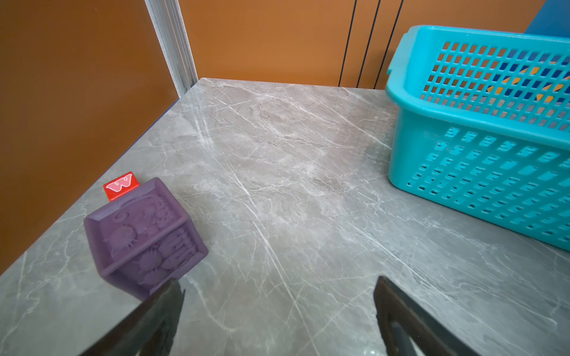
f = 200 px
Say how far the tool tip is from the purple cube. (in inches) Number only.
3.8
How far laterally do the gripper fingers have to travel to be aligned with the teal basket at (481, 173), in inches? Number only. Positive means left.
-6.3
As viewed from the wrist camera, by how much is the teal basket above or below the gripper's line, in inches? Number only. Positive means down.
-0.7
